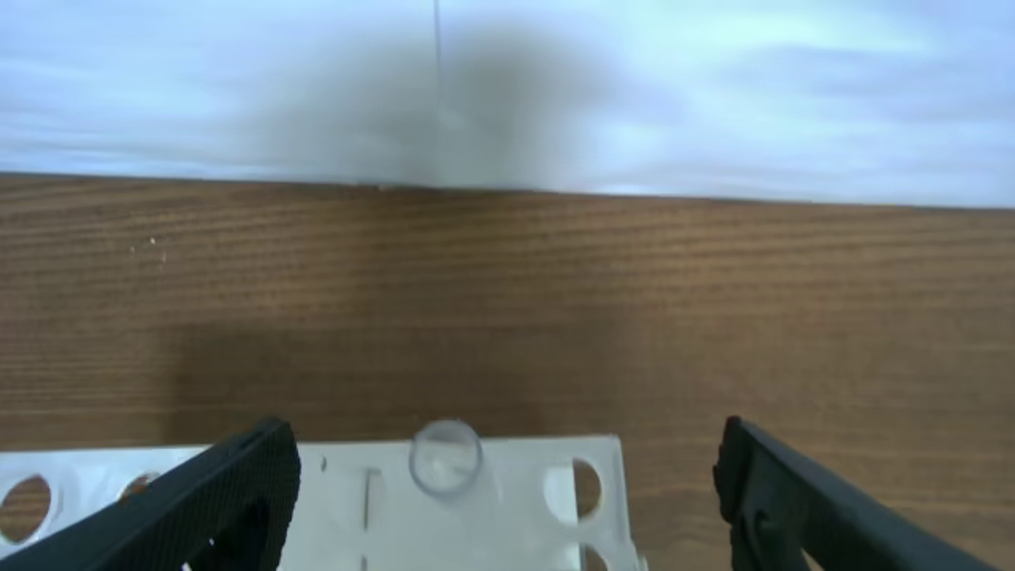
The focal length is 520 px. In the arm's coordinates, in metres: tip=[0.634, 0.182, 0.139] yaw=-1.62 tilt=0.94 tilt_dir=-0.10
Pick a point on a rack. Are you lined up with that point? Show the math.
Rack: at (524, 492)
Spot straight below the gripper: (492, 478)
Offset right in the picture ≈ 0.009 m
Offset up in the picture ≈ -0.004 m
Picture right, in the arm's axes = (cos(yaw), sin(yaw)) = (cos(-1.62), sin(-1.62)) = (-0.049, -0.999)
Picture up, in the arm's axes = (-sin(yaw), cos(yaw)) = (0.999, -0.049)
Move = offset right × picture right + offset up × picture up = 0.009 × (-0.049, -0.999) + (-0.004) × (0.999, -0.049) = (-0.004, -0.009) m
New position = tip + move = (0.634, 0.182) + (-0.004, -0.009) = (0.630, 0.173) m
Length of the move = √((-0.004)² + (-0.009)²) = 0.010 m
Lined up (within 0.02 m)? 0.010 < 0.02, so yes
